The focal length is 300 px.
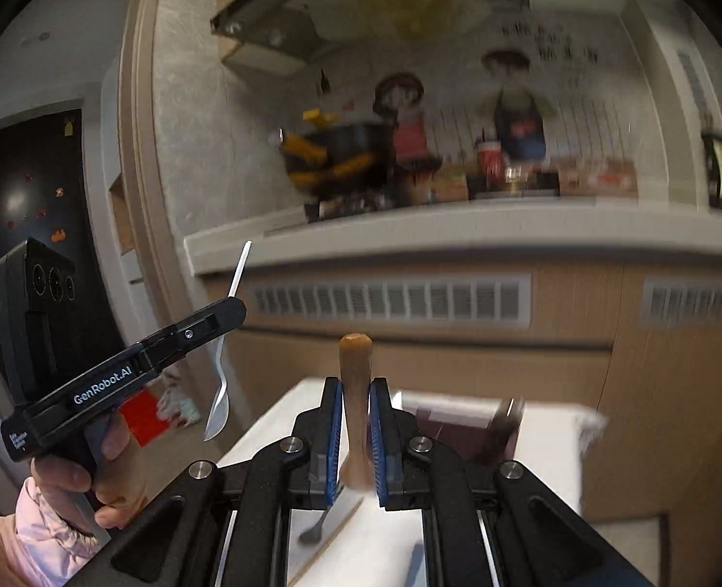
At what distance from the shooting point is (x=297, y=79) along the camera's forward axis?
0.996 metres

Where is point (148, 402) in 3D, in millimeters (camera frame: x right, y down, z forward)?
(-1392, 694, 1503)

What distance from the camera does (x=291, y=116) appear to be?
1066 millimetres

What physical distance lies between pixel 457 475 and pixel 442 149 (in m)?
0.993

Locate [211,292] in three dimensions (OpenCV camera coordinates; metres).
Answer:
(-0.415, -0.007, 0.761)

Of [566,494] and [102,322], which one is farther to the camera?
[102,322]

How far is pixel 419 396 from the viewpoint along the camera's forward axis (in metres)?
0.529

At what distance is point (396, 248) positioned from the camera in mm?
446

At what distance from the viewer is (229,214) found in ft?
2.761

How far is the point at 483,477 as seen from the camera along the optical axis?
0.059m

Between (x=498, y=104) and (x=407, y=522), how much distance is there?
1051 millimetres

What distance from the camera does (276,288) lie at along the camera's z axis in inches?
24.85

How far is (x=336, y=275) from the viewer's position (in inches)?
21.44

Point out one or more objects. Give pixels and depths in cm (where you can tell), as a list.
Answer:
- brown wooden utensil handle (355, 397)
- pink sleeve (42, 538)
- thin wooden stick (325, 546): 26.3 cm

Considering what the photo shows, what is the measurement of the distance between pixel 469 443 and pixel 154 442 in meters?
1.627

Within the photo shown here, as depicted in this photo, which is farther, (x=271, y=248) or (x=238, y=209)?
(x=238, y=209)

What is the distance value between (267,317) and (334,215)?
1.018 ft

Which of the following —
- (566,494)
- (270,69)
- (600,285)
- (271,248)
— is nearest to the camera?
(566,494)
